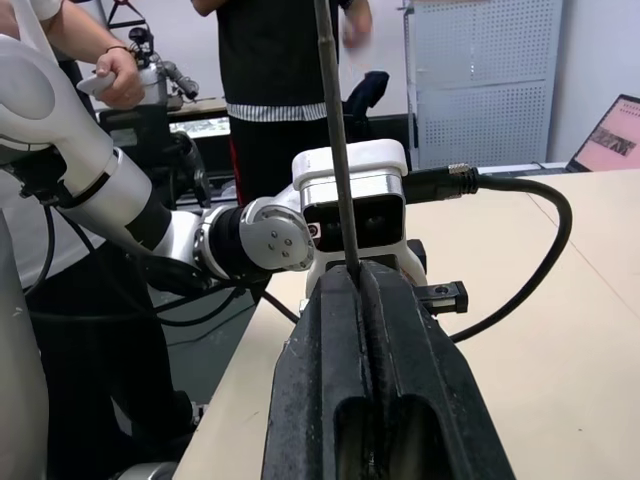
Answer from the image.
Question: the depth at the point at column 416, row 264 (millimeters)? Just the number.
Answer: 201

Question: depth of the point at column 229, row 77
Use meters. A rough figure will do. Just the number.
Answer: 1.01

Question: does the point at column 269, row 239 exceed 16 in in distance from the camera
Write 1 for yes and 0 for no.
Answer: 0

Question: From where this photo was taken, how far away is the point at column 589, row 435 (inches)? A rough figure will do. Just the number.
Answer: 11

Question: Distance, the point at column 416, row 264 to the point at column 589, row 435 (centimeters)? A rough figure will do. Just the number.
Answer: 20

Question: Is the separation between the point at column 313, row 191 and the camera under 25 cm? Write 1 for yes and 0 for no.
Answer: 1

